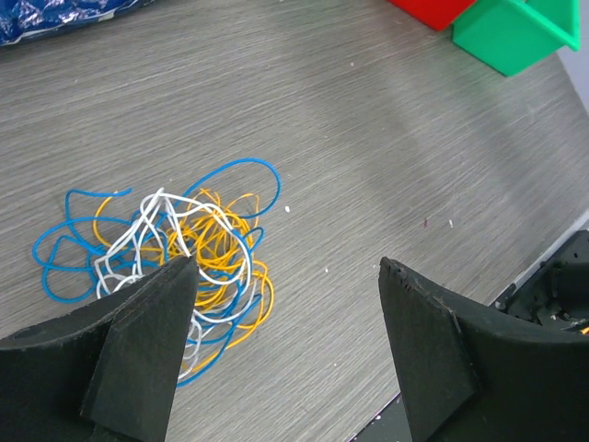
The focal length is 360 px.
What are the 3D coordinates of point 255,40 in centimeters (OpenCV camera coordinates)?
(-3.6, -16.5, 32.5)

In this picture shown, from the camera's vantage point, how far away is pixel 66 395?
63 millimetres

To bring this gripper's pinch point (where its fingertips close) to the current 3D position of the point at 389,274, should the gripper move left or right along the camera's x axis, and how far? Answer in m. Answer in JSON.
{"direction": "right", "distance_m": 0.038}

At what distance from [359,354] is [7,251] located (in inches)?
10.51

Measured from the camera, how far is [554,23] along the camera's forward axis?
0.428 meters

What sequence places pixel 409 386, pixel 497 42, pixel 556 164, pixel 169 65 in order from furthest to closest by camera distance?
1. pixel 556 164
2. pixel 497 42
3. pixel 169 65
4. pixel 409 386

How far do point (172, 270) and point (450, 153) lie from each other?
14.23 inches

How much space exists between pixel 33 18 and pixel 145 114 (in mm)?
84

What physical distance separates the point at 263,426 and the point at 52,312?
0.165 meters

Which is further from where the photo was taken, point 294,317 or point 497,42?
point 497,42

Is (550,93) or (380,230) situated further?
(550,93)

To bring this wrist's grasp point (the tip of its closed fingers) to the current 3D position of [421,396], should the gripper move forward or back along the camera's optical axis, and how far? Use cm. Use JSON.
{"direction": "back", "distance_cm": 4.8}

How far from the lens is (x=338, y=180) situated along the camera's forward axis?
0.333 m

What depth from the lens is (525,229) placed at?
0.427m

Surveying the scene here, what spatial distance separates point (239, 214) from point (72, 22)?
0.173m

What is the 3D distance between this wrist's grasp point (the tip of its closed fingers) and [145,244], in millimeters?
146

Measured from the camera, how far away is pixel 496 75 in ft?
1.511

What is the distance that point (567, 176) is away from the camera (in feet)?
1.585

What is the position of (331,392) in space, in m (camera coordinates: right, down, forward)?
(0.029, 0.138, 0.292)

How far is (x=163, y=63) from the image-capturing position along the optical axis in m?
0.287

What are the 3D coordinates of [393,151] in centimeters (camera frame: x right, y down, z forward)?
(9.9, -7.3, 36.6)

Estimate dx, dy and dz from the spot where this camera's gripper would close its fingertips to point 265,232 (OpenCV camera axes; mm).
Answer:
(-21, -11, 146)

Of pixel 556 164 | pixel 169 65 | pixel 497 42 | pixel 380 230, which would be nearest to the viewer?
pixel 169 65

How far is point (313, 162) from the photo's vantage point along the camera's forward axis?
325 millimetres

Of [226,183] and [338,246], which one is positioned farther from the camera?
[338,246]

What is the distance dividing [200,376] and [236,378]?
0.027 metres

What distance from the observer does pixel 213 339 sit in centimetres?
26.3
